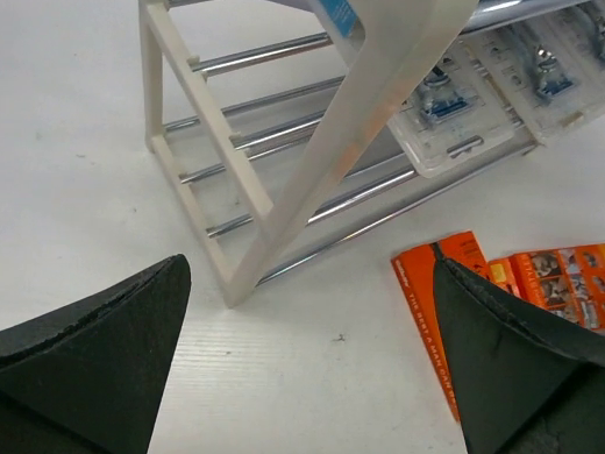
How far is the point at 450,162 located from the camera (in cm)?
30.8

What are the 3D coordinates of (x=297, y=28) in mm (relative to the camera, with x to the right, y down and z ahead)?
(-6, -251, 571)

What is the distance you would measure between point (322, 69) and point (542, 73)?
0.274 m

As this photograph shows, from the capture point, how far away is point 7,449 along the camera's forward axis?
0.225 feet

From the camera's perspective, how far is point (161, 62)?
347 millimetres

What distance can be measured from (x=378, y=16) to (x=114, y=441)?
4.68 inches

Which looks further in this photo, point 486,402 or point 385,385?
point 385,385

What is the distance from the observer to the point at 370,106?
141 mm

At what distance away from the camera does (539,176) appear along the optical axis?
0.596 metres

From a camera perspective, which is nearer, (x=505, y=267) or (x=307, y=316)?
(x=307, y=316)

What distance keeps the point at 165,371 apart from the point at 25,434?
6.2 cm

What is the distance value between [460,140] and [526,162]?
0.347 metres

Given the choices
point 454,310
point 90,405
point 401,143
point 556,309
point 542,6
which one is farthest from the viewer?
point 556,309

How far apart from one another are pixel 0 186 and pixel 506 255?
53.0 centimetres

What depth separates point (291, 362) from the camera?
42.7cm

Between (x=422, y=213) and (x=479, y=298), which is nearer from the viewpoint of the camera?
(x=479, y=298)

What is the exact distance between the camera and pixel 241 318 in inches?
16.88

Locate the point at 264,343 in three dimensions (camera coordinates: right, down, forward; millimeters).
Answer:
(-34, 107, 427)

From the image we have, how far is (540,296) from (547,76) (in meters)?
0.255

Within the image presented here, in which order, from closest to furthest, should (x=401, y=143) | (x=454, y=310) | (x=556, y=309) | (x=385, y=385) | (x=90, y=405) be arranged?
(x=90, y=405) < (x=454, y=310) < (x=401, y=143) < (x=385, y=385) < (x=556, y=309)

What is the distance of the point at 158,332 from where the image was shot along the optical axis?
12.4cm

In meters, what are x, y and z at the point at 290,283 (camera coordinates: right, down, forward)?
(-0.011, 0.055, 0.453)

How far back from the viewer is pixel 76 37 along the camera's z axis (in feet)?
1.582
